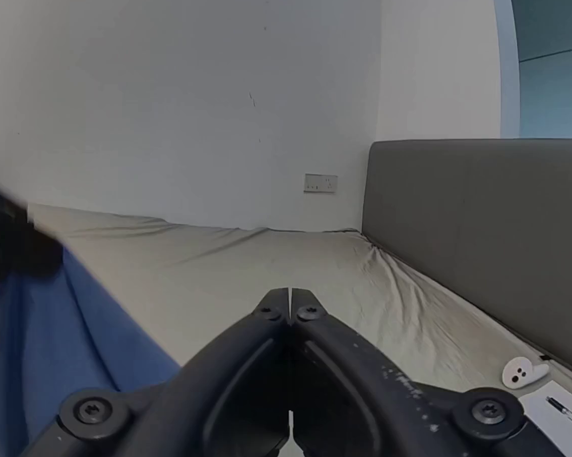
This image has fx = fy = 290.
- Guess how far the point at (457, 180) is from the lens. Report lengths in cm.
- Approximately 79.1 cm.
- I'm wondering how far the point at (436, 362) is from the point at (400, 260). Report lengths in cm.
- Approximately 63.9 cm.
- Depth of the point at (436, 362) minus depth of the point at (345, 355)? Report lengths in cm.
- Approximately 46.3 cm.
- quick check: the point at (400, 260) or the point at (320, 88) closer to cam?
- The point at (400, 260).
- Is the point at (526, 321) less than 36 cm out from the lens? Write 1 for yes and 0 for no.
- 0
